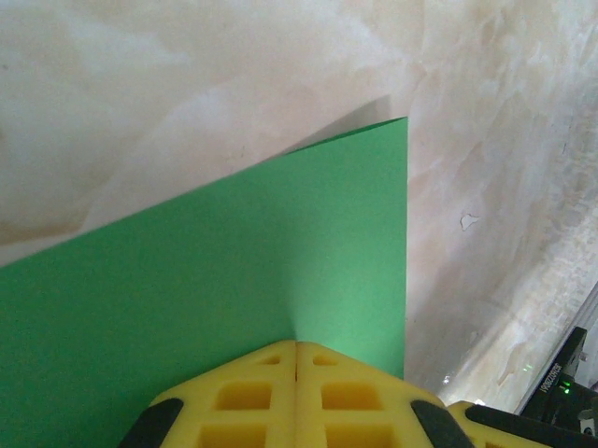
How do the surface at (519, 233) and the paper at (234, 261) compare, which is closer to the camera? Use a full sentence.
Out of the surface at (519, 233) and the paper at (234, 261), closest to the camera is the paper at (234, 261).
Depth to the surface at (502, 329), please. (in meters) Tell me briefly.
The surface at (502, 329) is at a depth of 0.216m.
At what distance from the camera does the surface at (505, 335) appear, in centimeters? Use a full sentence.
The camera sees the surface at (505, 335) at a depth of 22.3cm.
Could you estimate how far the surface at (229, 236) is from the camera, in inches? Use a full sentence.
From where the picture was taken, the surface at (229, 236) is about 2.8in away.
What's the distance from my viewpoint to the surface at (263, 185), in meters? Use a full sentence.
From where the picture was taken, the surface at (263, 185) is about 0.073m away.
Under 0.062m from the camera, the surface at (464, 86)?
no
